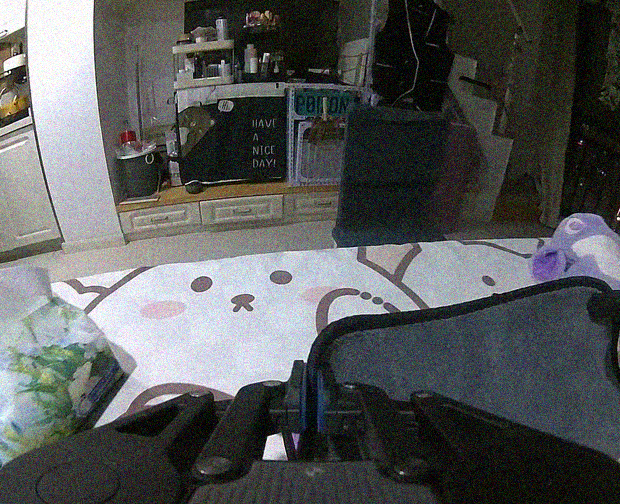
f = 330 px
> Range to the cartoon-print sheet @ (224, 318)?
30 cm
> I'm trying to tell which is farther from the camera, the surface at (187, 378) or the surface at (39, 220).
the surface at (39, 220)
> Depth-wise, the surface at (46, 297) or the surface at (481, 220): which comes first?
the surface at (46, 297)
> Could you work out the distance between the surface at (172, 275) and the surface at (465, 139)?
177 cm
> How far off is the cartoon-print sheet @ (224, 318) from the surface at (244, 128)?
162 cm
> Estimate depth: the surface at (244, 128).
171 cm
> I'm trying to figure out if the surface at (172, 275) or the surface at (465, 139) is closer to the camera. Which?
the surface at (172, 275)
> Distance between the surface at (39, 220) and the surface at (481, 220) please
305 cm
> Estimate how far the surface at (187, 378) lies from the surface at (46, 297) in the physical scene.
13 cm
